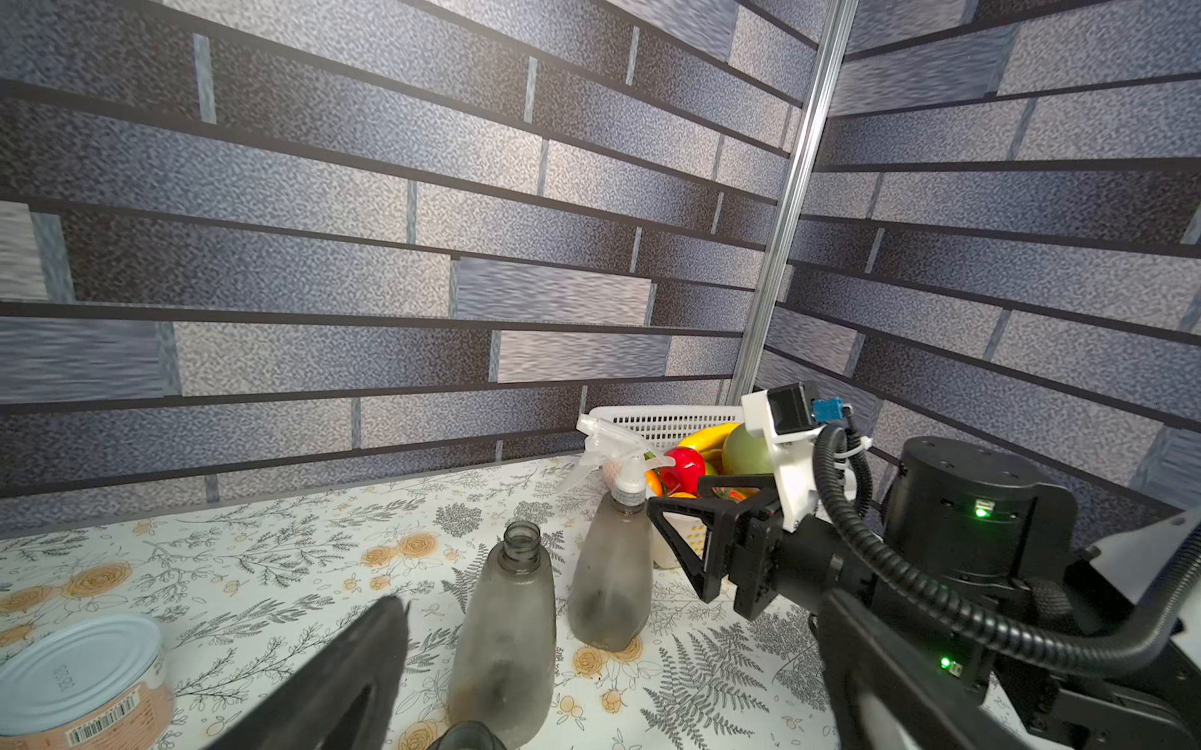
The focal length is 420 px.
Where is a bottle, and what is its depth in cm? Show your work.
Location: (502, 673)
Edges: (464, 624), (555, 641)
Span in pixels = sqrt((555 - 464)^2 + (641 - 624)^2) = 93 px
True span ≈ 6.6 cm
Depth = focal length * true span / span in pixels = 420 * 6.6 / 93 = 29.8 cm
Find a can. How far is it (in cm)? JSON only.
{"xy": [110, 699], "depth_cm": 24.9}
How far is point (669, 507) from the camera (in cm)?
32.1
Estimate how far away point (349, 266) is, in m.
0.513
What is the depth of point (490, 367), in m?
0.651
